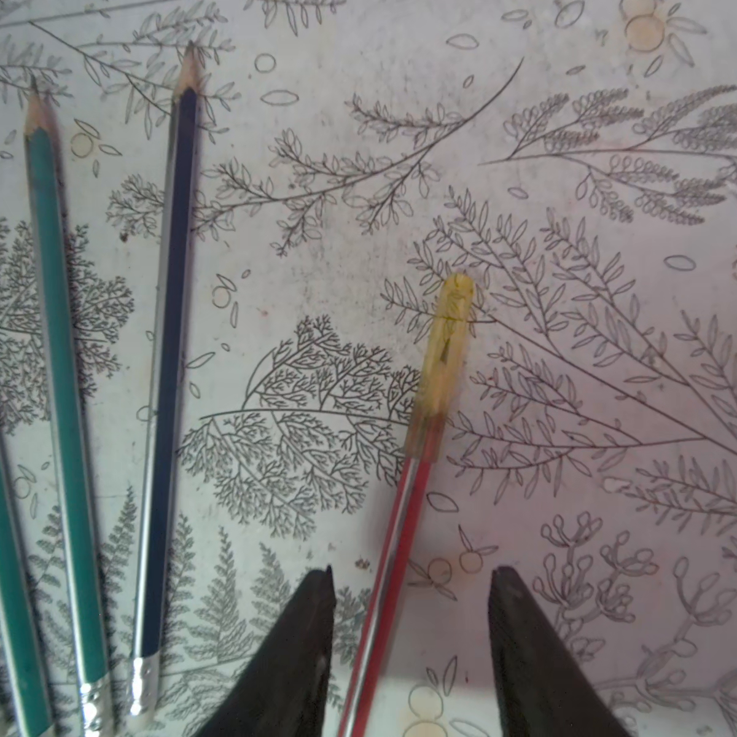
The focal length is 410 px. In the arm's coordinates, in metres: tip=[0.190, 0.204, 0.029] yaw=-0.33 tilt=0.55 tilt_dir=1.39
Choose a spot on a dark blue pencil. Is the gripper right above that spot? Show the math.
Dark blue pencil: at (184, 116)
Where the gripper would land: (418, 562)
Gap right in the image ≈ -0.069 m
Gap up in the image ≈ 0.119 m
Image right, in the arm's axes = (cos(yaw), sin(yaw)) = (cos(-0.33), sin(-0.33)) = (0.946, -0.324)
Image up, in the arm's axes = (-sin(yaw), cos(yaw)) = (0.324, 0.946)
Move = gap right × image right + gap up × image up = -0.069 × (0.946, -0.324) + 0.119 × (0.324, 0.946) = (-0.027, 0.135) m
Target = tip + move = (0.190, 0.204) + (-0.027, 0.135) = (0.163, 0.339) m
Length of the move = √((-0.027)² + 0.135²) = 0.138 m
Lined up (within 0.02 m)? 0.138 ≥ 0.02, so no
